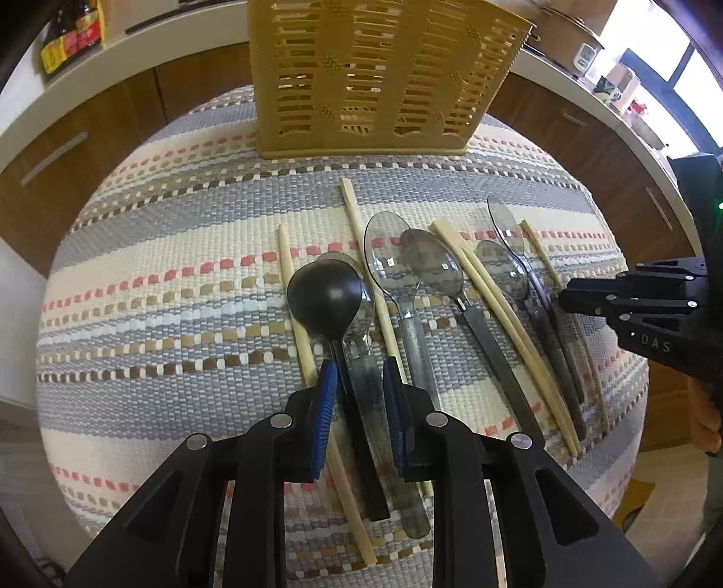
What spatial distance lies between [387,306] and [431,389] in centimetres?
5.1

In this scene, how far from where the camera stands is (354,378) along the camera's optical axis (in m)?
0.135

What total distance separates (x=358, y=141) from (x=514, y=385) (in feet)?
0.652

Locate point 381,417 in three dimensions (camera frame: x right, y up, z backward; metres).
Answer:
(0.010, -0.059, -0.129)

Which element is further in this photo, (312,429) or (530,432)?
(530,432)

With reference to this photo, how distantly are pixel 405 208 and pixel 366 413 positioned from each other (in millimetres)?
132

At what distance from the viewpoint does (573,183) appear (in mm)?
247

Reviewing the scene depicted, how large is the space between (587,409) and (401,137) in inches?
10.08

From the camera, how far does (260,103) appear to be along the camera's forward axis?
0.139m

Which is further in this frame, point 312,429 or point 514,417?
point 514,417

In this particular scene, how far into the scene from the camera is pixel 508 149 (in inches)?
9.45

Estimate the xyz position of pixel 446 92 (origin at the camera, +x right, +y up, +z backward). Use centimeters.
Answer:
(6.1, 14.8, -15.1)

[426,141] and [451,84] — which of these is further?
[426,141]

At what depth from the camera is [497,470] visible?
0.200ft

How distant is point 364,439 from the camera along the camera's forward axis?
12.3 centimetres

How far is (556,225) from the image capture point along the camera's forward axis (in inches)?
8.25

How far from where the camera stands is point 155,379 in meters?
0.117
